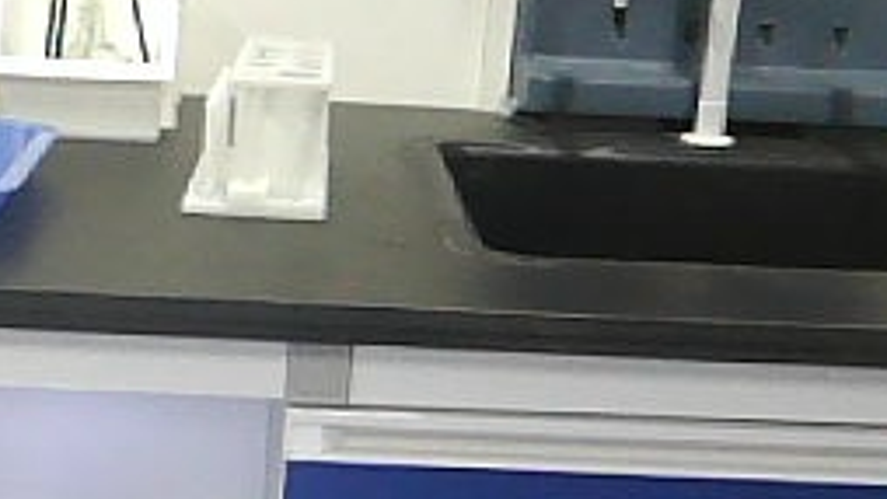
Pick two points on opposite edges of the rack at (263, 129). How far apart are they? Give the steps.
Actual size ~ 9.4 cm
Endpoints: (203, 127), (329, 132)
Apparent size = sqrt((329 - 203)**2 + (132 - 127)**2) = 126 px
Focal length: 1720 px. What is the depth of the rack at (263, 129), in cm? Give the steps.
Depth = focal length * actual size / apparent size = 1720 * 9.4 / 126 = 128.3 cm
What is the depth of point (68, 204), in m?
1.202
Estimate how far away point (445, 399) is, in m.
1.029
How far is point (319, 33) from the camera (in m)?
1.669
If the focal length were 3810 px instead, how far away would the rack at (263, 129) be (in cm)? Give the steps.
Depth = focal length * actual size / apparent size = 3810 * 9.4 / 126 = 284.2 cm
